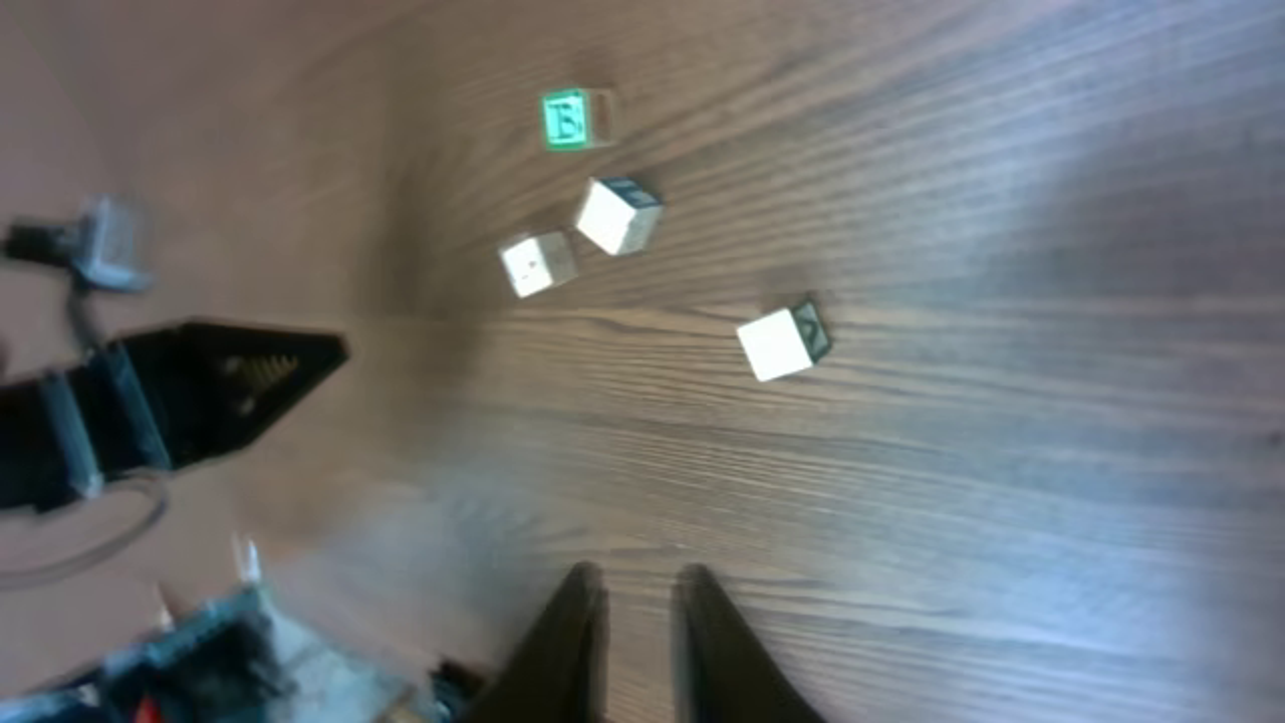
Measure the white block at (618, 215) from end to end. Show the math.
Physical size ≈ 4.1 cm
Endpoints: (584, 199), (651, 232)
Size in the image = √((651 - 584)² + (232 - 199)²) = 75 px
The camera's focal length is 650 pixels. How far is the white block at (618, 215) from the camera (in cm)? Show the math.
Depth = focal length × physical size / size in the image = 650 × 4.1 / 75 = 35.5 cm
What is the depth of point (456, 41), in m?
0.423
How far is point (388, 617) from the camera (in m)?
0.716
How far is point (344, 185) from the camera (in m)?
0.539
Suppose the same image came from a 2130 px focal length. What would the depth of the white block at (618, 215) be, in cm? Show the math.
Depth = focal length × physical size / size in the image = 2130 × 4.1 / 75 = 116.4 cm
